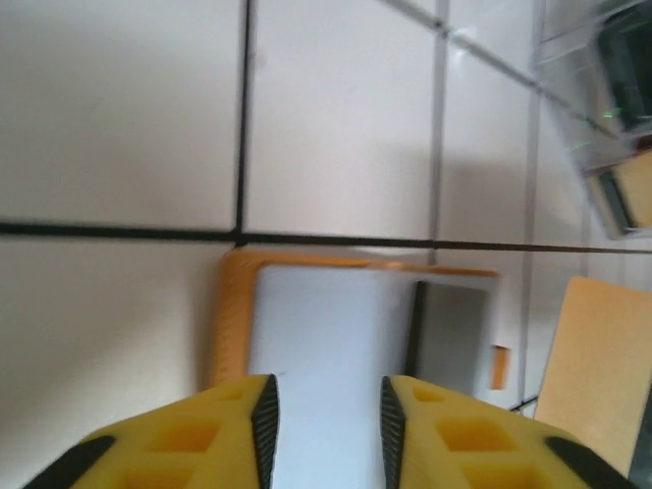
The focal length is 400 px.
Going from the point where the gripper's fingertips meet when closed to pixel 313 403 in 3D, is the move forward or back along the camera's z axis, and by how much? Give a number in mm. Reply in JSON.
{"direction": "forward", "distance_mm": 38}

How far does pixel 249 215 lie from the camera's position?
0.13 m

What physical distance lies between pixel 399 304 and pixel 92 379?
0.347ft

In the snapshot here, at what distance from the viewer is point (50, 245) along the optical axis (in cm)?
9.4

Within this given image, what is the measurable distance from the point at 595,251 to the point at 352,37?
0.945ft

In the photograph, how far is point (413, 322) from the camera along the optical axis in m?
0.16

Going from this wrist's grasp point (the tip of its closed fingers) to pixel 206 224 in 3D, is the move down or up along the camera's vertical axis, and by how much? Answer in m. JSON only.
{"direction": "up", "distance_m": 0.041}

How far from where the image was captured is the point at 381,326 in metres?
0.15

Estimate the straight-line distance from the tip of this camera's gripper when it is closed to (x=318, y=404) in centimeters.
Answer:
4.3

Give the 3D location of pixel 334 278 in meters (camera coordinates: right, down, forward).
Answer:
(0.004, 0.011, 0.136)

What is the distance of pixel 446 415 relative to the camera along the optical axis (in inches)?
2.75

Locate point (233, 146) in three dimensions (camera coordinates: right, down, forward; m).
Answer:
(-0.027, -0.031, 0.122)

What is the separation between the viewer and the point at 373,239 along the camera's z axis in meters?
0.16

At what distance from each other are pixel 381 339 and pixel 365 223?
45 mm

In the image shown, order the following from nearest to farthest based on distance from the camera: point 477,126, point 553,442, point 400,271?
point 553,442
point 400,271
point 477,126

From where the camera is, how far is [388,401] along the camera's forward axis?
8.5 cm

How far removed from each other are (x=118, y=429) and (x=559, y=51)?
11.90 inches

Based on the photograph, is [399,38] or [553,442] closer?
[553,442]

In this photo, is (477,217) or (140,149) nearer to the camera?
(140,149)

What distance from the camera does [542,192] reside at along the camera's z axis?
26.0 centimetres

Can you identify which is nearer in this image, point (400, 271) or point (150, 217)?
point (150, 217)

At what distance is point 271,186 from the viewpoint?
0.13 m

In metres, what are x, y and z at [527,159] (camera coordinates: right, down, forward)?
(0.124, -0.054, 0.245)

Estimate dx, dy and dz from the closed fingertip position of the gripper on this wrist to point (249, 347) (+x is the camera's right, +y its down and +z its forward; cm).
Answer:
(-2.3, -0.5, 2.3)

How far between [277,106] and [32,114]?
0.07 metres

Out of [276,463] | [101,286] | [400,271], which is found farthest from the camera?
[400,271]

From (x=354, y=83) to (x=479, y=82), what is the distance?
0.09m
